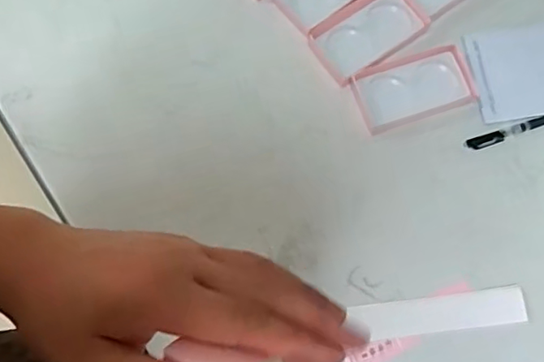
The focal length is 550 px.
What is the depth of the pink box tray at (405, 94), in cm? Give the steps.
Opposite edges: (357, 105), (467, 68)
True size ~ 14.7 cm
Size in the image = sqrt((467 - 357)**2 + (105 - 68)**2) = 116 px
Depth = focal length * true size / size in the image = 550 * 14.7 / 116 = 69.7 cm
